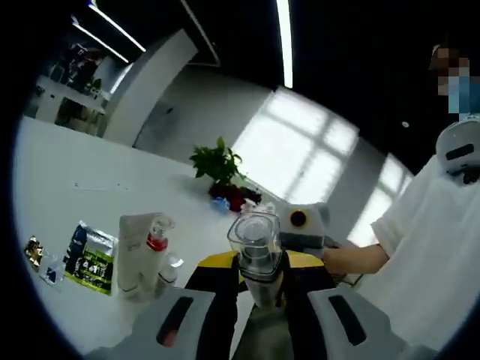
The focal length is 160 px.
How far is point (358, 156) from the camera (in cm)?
211.4
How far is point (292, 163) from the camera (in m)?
2.314
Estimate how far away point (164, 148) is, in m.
2.629
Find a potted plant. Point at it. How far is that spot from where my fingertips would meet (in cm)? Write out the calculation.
Where the fingertips would meet: at (251, 246), depth ≈ 12.4 cm
Potted plant: at (215, 163), depth ≈ 103.5 cm
Ahead = object depth - fingertip depth = 103.5 - 12.4 = 91.1 cm
Right of the fingertips ≈ -26.2 cm
Down from the fingertips ≈ -19.7 cm
Straight-line distance = sqrt(ahead^2 + right^2 + down^2) = sqrt(91.1^2 + (-26.2)^2 + (-19.7)^2) = 96.8 cm
